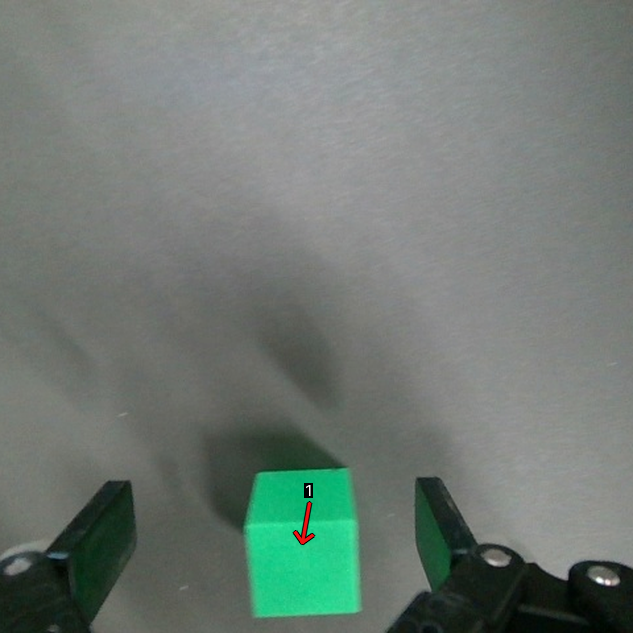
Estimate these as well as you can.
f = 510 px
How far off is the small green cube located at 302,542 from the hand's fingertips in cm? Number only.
1.3
